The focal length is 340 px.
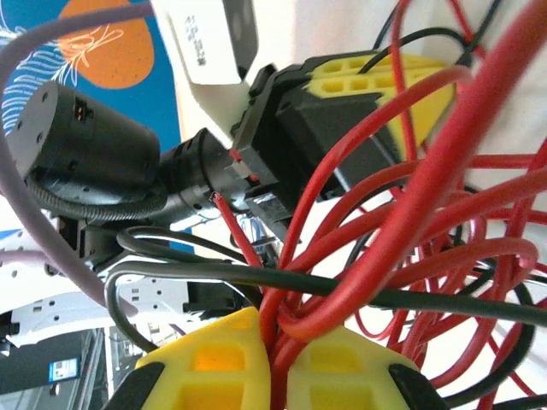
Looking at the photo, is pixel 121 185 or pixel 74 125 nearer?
pixel 74 125

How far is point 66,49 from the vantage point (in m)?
0.588

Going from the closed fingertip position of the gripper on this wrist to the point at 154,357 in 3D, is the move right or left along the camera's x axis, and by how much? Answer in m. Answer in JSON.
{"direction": "left", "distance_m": 0.024}

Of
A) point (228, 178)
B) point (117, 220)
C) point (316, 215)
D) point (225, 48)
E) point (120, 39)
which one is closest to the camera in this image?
point (225, 48)

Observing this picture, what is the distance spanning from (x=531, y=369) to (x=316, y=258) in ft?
0.425

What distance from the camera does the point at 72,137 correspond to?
15.5cm

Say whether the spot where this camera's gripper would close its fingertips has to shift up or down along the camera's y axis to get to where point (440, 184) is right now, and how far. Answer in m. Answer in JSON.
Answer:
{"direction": "up", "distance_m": 0.036}

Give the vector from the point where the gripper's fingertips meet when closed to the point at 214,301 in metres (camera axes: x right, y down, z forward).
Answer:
(-0.082, 0.101, 0.377)

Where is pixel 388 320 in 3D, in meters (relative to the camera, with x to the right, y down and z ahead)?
(0.082, 0.082, 0.235)

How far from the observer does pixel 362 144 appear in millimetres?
150

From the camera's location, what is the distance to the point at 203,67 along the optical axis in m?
0.146

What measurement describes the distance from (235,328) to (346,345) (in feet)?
0.083

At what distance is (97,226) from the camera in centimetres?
22.0

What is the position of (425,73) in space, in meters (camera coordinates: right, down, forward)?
(0.068, -0.059, 0.148)

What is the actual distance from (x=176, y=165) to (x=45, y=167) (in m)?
0.069

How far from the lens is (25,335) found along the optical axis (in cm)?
37.3

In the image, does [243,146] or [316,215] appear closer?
[243,146]

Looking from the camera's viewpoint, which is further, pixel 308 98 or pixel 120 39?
pixel 120 39

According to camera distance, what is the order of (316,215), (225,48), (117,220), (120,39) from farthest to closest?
(120,39), (316,215), (117,220), (225,48)

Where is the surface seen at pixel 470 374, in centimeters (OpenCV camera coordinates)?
(10.2, 8.7, 17.1)

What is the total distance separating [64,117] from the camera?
0.153m

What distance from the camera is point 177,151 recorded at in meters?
0.209

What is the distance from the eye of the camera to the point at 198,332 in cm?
7.6

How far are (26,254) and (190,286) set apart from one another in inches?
9.43

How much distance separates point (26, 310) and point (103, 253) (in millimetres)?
227

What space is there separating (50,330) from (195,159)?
13.12 inches

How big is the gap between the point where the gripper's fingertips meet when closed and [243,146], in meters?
0.078
